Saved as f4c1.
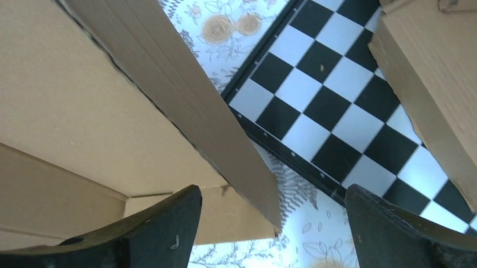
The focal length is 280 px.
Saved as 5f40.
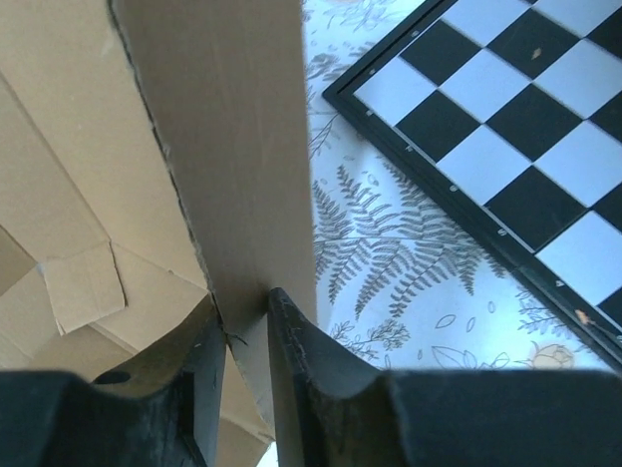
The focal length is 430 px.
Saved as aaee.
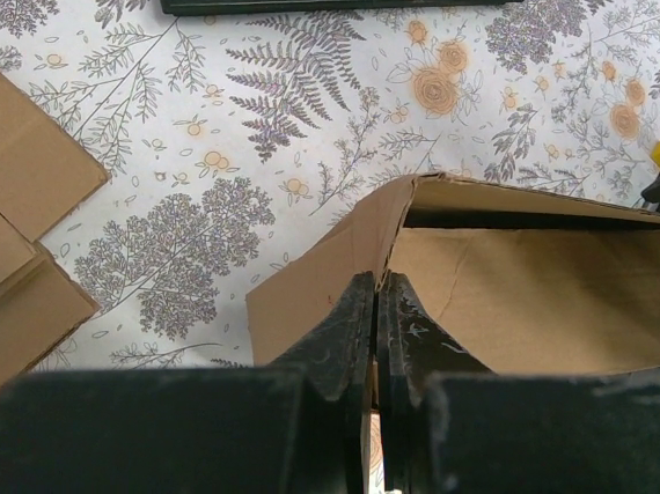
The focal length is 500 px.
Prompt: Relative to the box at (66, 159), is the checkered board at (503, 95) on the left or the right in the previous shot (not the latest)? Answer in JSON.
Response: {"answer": "right"}

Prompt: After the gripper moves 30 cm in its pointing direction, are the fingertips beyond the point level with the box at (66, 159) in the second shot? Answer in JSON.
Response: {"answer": true}

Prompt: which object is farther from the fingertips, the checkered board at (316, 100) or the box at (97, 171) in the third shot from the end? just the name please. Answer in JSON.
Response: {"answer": "box"}

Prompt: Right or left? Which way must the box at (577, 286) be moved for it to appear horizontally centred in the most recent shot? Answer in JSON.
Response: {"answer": "left"}

